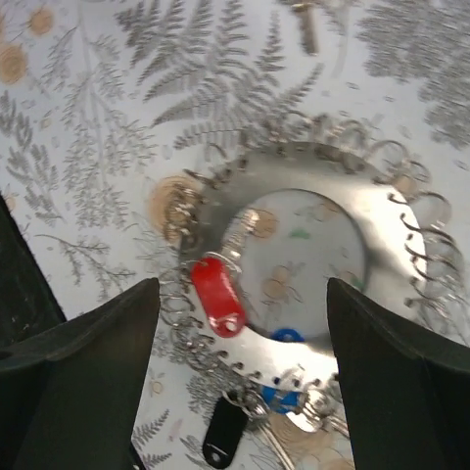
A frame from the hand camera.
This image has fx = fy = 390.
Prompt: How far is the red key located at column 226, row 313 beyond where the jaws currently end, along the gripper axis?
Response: About 3.0 centimeters

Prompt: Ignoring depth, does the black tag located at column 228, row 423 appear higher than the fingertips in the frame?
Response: Nope

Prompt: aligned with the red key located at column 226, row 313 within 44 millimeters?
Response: Nope

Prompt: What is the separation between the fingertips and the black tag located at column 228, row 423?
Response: About 12.3 centimeters

